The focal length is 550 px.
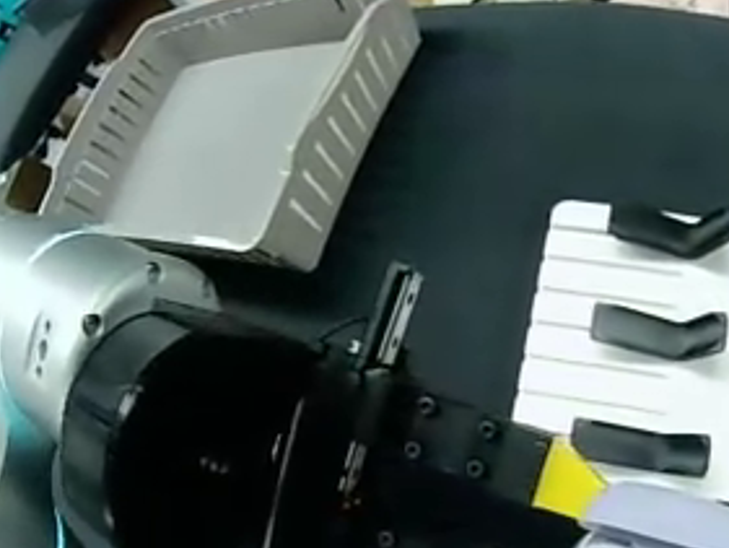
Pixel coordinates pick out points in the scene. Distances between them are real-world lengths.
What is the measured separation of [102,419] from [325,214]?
0.276 meters

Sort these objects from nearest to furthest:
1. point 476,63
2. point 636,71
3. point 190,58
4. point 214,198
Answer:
point 636,71, point 476,63, point 214,198, point 190,58

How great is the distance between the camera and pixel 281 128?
0.466m

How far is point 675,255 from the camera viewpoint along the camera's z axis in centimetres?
26.6

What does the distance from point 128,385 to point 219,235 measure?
0.344 metres

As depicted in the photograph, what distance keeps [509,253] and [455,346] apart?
66mm

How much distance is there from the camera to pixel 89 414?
0.122m

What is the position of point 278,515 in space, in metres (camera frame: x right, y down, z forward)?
(-0.032, 0.075, 0.167)

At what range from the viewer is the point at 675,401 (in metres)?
0.244

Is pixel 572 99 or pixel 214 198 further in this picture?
pixel 214 198

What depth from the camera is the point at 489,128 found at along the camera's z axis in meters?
0.370

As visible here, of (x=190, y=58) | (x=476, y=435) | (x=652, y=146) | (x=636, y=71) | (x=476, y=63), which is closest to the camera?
(x=476, y=435)

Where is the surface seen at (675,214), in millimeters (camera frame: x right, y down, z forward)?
(179, -43, 288)

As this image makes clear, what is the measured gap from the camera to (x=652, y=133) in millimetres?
315

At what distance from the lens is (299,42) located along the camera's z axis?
0.504 meters

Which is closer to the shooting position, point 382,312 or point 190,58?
point 382,312

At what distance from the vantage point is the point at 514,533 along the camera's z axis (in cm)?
26.5

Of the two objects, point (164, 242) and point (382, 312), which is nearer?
point (382, 312)

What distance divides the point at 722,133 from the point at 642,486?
28.5 cm

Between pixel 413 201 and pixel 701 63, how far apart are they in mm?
227

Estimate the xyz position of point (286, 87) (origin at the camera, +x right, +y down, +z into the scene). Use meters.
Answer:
(-0.082, -0.173, 0.488)

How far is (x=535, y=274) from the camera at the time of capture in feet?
1.028

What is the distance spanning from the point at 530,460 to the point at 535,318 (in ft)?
0.545
